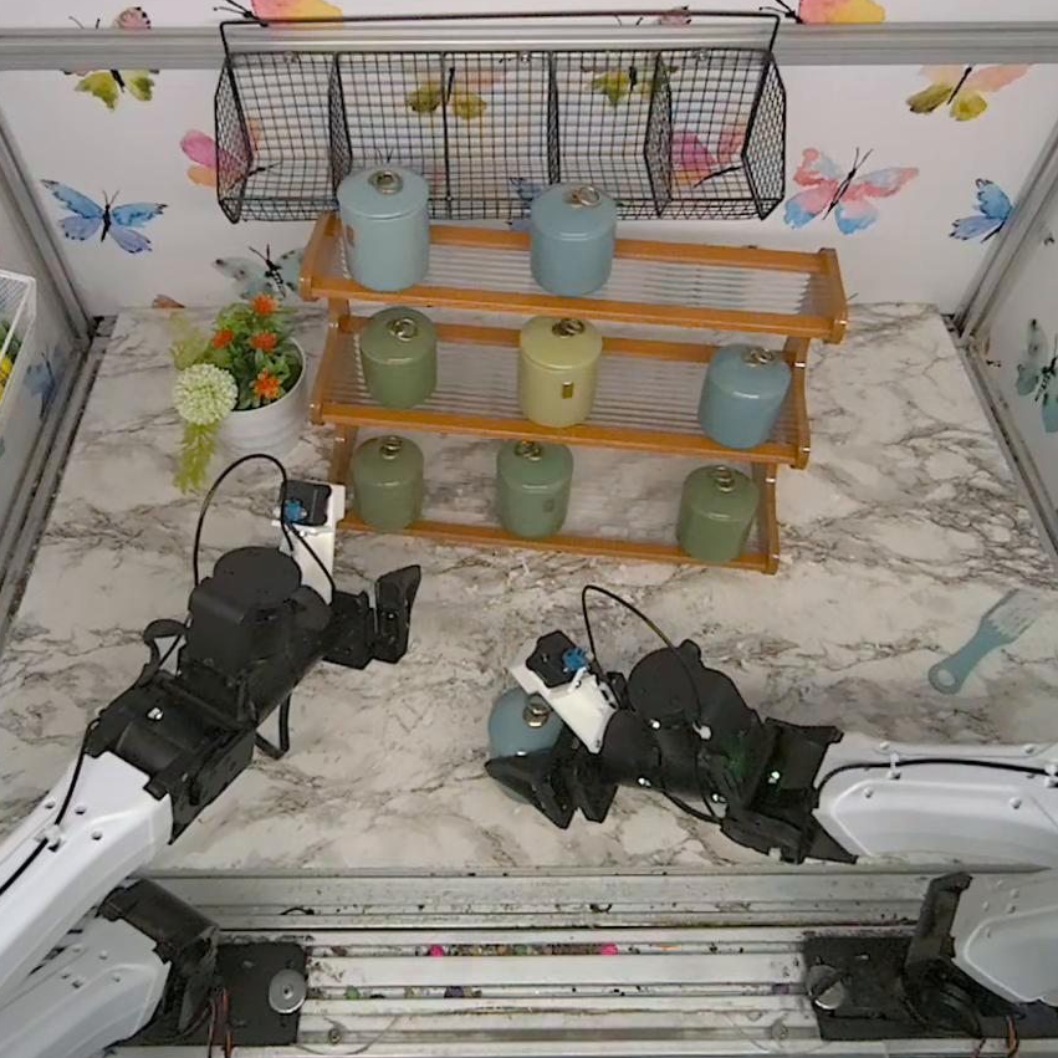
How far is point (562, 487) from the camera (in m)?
0.962
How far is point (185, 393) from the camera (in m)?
0.954
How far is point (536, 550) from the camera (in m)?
1.021
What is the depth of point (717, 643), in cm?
95.4
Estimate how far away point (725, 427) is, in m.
0.898
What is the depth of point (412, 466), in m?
0.990
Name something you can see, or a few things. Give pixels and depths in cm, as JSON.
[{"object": "yellow canister", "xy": [558, 353], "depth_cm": 88.1}, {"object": "wooden three-tier shelf", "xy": [652, 415], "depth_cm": 96.9}, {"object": "white pot with flowers", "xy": [245, 398], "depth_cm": 101.1}]
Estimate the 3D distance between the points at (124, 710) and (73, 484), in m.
0.575
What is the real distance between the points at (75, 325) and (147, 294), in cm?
10.3
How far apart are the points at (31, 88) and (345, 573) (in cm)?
62.2
